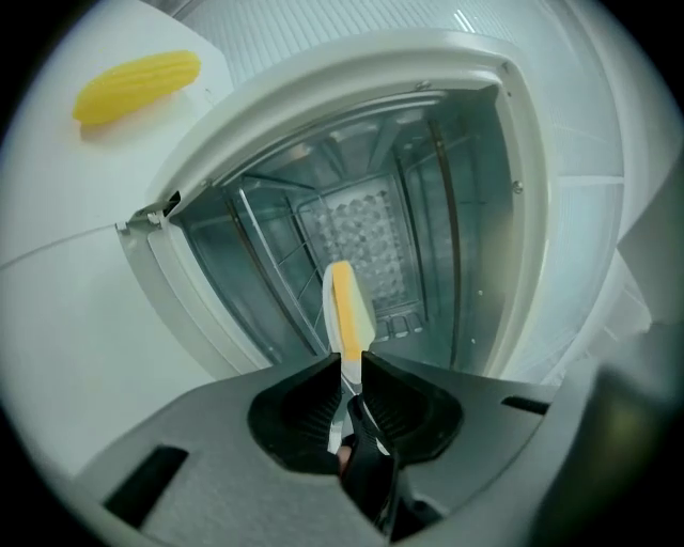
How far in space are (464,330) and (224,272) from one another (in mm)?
265

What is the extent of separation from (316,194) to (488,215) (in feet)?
0.855

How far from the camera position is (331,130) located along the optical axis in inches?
2.83

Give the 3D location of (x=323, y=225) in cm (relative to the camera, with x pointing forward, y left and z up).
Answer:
(31.2, 4.4, 9.8)

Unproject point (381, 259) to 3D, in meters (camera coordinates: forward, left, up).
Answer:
(0.339, -0.076, 0.034)

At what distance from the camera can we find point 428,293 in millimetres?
307

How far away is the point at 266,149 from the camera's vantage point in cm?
6.7

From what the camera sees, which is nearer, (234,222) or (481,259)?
(481,259)

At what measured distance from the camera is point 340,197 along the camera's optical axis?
0.933 ft

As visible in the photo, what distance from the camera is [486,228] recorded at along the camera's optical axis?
91 millimetres

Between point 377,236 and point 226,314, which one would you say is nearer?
point 226,314

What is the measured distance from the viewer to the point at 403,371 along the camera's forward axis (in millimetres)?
71

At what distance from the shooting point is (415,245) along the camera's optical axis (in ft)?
0.954

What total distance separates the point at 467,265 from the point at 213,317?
224 millimetres

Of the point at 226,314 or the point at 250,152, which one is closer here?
the point at 250,152

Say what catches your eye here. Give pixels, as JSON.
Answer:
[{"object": "thin flat slice", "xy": [344, 310]}]

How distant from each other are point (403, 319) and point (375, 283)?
0.109 m

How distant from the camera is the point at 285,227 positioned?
228 millimetres
